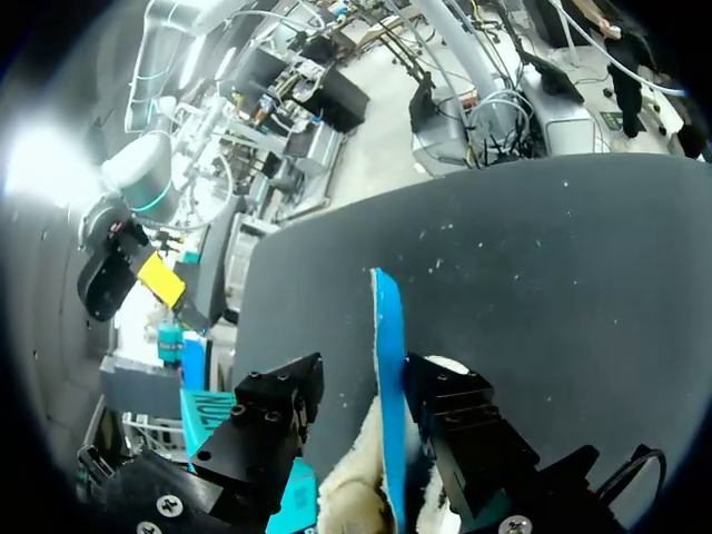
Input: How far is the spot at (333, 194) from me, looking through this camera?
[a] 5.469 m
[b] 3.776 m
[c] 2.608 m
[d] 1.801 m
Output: [d]
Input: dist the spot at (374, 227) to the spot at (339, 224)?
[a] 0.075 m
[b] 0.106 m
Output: [a]
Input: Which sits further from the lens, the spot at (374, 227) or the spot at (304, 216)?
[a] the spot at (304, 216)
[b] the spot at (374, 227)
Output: [a]
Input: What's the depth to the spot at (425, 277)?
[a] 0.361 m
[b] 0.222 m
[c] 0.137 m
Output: [b]
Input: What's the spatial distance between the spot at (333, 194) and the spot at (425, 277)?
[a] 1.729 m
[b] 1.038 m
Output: [a]
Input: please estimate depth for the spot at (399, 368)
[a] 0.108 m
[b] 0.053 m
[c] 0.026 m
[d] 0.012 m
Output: [a]
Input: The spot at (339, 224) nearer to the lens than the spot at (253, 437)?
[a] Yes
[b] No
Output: [b]
